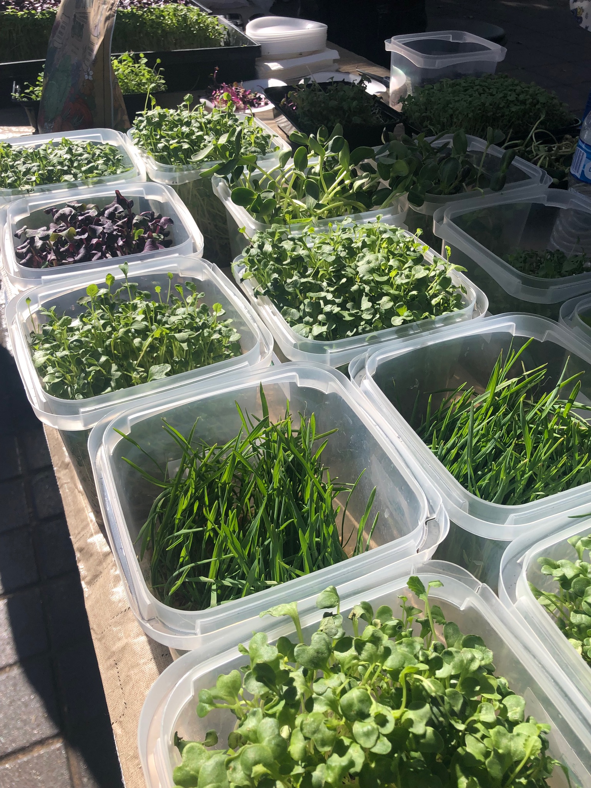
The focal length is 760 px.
(1) Any idea how far the spot at (97, 590) is from the stack of white plastic lid at pixel (290, 46)? Give it in mm.
Solution: 853 millimeters
(2) Based on this photo, what's the distance between the spot at (439, 97) and the spot at (397, 480)? Give it in mm.
Solution: 538 millimeters
(3) What's the z-distance of the stack of white plastic lid from the camera? Give it in mm.
Solution: 1077 millimeters
(4) Depth to the spot at (557, 161), please. Give it in mm.
Solution: 772 millimeters
(5) At what distance from the camera does the spot at (397, 480) appear? Give it in mm.
Solution: 467 millimeters
(6) Tell me how far into the scene the spot at (97, 590) sits, measured from the camera. Give it in mm.
Solution: 509 millimeters
